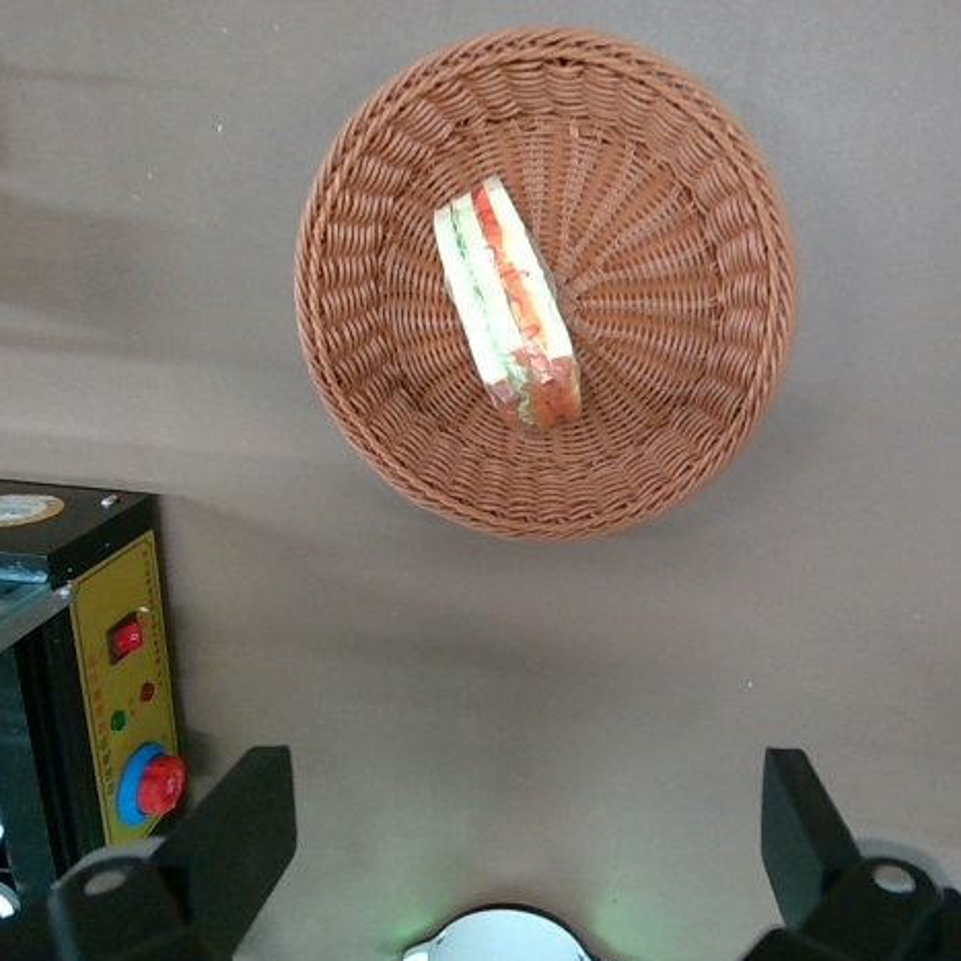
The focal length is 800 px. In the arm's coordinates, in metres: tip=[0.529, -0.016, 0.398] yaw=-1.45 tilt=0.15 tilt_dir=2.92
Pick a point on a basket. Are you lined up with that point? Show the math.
Basket: pixel (645, 196)
Where the gripper would land: (601, 407)
Offset right in the image: about 0.027 m
Offset up in the image: about 0.132 m
Image right, in the arm's axes = (cos(yaw), sin(yaw)) = (cos(-1.45), sin(-1.45)) = (0.121, -0.993)
Image up, in the arm's axes = (-sin(yaw), cos(yaw)) = (0.993, 0.121)
Move = offset right * image right + offset up * image up = 0.027 * (0.121, -0.993) + 0.132 * (0.993, 0.121) = (0.134, -0.011) m
Goal = tip + move = (0.529, -0.016) + (0.134, -0.011) = (0.663, -0.027) m
Distance to move = sqrt(0.134^2 + (-0.011)^2) = 0.134 m
Lined up (within 0.02 m)? 0.134 >= 0.02, so no
